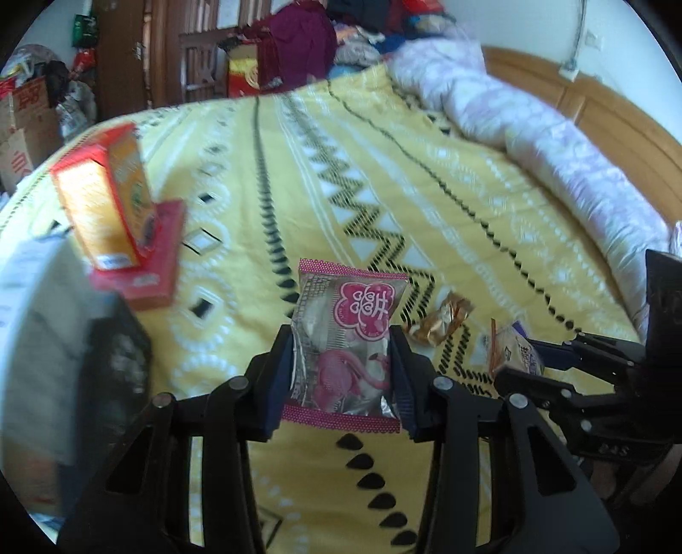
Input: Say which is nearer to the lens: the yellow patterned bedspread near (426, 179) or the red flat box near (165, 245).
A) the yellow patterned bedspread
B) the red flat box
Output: B
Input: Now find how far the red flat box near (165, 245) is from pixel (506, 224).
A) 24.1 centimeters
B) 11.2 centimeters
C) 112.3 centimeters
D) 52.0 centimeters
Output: D
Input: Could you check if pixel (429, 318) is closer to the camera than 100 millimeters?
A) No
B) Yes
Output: A
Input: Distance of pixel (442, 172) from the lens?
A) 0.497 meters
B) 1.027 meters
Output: A
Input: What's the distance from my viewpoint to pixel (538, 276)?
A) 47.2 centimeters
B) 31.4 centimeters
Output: B
